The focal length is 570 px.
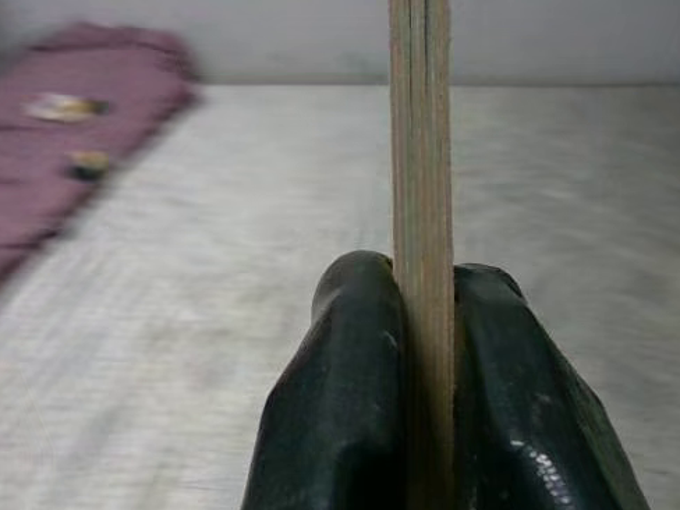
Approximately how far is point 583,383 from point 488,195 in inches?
33.71

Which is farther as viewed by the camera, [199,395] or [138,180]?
[138,180]

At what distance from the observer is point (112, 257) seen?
81.2 cm

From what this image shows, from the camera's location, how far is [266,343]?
0.637m

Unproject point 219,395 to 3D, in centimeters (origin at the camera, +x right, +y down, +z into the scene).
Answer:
(-11.9, 14.0, 57.9)

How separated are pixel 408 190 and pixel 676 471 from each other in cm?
51.7

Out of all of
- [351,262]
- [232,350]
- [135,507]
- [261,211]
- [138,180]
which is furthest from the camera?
[138,180]

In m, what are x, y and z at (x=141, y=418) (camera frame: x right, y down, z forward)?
(-0.190, 0.158, 0.562)

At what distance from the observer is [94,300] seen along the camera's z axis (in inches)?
28.75

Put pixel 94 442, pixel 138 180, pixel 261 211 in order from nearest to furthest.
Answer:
pixel 94 442
pixel 261 211
pixel 138 180

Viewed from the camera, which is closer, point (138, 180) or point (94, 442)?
point (94, 442)

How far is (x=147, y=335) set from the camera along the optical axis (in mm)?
666

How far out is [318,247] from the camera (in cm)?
79.4

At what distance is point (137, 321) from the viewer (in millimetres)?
688

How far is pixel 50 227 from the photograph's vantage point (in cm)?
86.5

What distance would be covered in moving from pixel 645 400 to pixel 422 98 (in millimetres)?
560

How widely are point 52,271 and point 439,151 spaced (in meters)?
0.819

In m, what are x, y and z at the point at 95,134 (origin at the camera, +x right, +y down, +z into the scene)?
(-0.461, -0.228, 1.109)

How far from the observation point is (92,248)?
0.834 meters

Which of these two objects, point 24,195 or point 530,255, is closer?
point 530,255

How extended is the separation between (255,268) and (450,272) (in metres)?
0.697

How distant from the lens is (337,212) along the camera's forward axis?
34.10 inches

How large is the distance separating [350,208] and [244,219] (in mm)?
161
